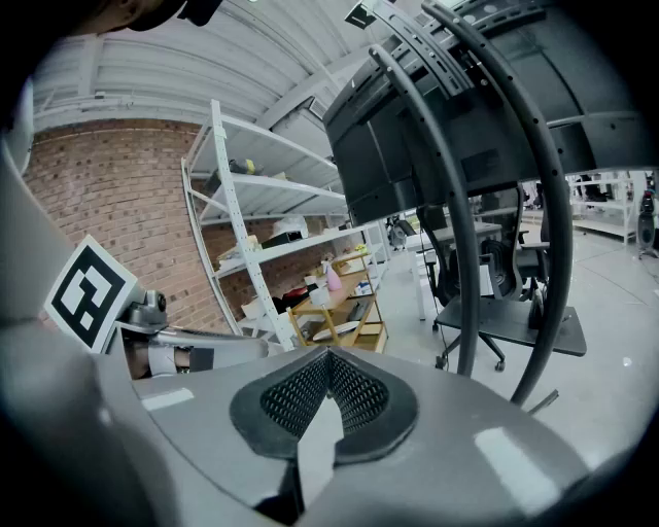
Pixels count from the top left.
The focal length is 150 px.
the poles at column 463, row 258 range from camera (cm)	27.2
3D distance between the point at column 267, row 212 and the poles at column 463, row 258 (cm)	159.9
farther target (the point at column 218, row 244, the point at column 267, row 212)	point at column 267, row 212
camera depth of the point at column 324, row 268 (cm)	97.4
